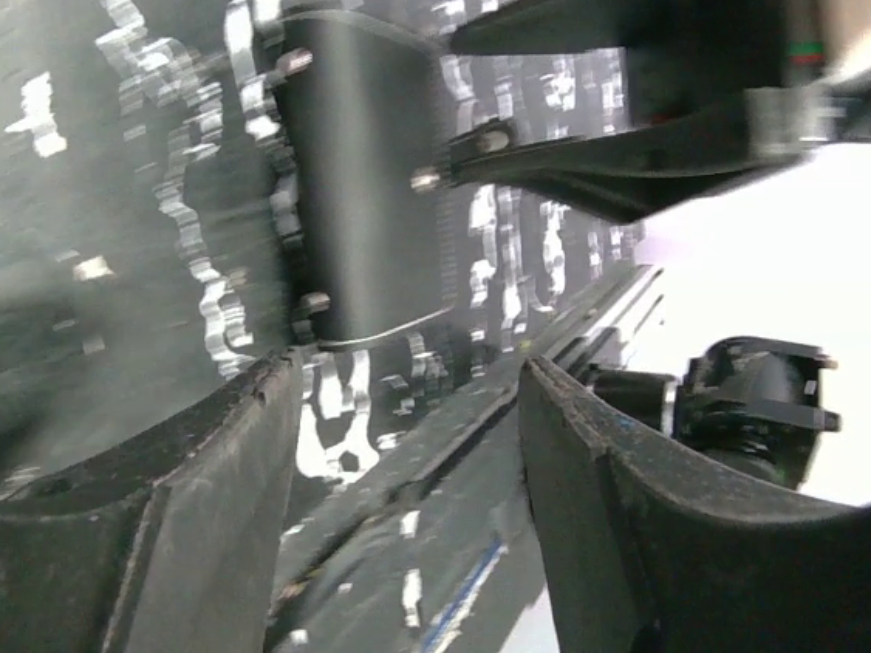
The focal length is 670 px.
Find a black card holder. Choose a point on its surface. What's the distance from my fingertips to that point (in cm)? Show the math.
Where the fingertips would meet: pixel (407, 367), depth ≈ 14.9 cm
Black card holder: pixel (359, 87), depth ≈ 20.9 cm
Forward = object depth - fingertip depth = 20.9 - 14.9 = 6.0 cm
Right of the fingertips ≈ -1.6 cm
Down from the fingertips ≈ -8.0 cm
Straight-line distance = √(forward² + right² + down²) = √(6.0² + (-1.6)² + (-8.0)²) = 10.1 cm
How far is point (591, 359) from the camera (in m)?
0.488
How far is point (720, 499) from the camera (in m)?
0.070
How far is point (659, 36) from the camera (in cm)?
24.4
